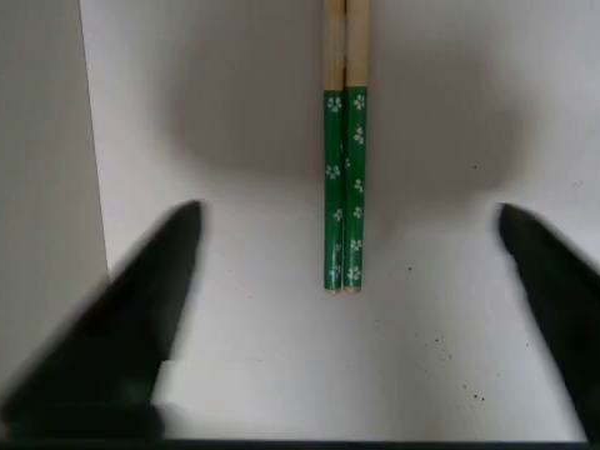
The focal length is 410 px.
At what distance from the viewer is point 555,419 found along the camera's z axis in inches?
6.79

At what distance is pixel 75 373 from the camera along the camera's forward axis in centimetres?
6.8

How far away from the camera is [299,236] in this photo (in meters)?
0.163

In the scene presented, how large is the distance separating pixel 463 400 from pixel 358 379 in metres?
0.047

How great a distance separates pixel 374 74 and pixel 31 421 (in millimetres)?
130

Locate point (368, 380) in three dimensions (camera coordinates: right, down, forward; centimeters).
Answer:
(3.1, 7.0, 18.2)

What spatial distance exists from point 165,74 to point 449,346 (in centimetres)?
15.5

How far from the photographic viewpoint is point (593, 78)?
0.426 feet

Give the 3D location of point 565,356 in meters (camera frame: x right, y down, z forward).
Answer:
(0.061, 0.030, 0.090)

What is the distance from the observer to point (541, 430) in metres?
0.176

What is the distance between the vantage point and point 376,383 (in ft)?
0.594

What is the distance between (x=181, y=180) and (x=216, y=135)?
0.92 inches

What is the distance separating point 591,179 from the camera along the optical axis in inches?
5.48

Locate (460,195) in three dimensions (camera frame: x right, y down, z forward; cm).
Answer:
(6.0, -1.1, 15.0)

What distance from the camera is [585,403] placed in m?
0.085

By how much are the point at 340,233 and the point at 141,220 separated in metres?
0.082

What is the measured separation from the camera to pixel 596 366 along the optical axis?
82mm

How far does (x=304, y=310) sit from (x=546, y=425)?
12.0cm
